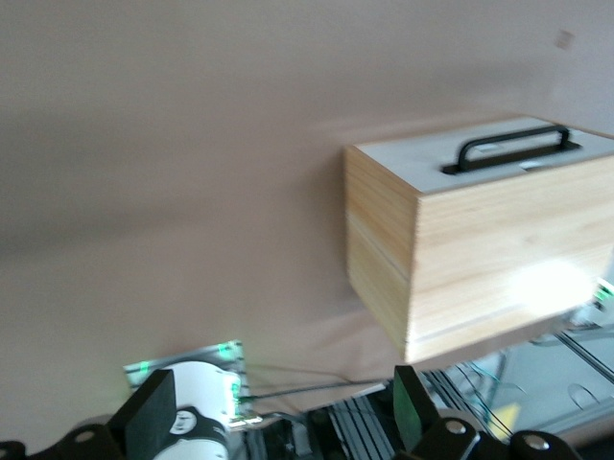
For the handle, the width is 0.034 metres.
